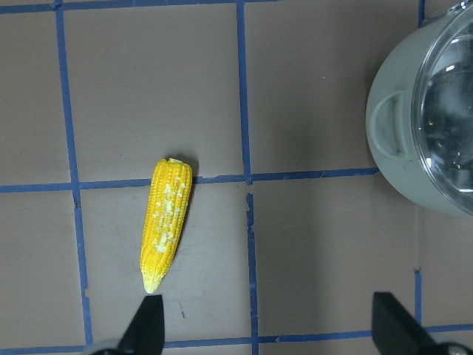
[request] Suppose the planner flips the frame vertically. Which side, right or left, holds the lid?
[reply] right
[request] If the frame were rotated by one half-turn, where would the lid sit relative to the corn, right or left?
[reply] left
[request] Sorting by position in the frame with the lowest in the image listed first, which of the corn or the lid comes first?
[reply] the corn
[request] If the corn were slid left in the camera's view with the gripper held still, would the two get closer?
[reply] no
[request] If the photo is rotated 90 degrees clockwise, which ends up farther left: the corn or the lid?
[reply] the corn
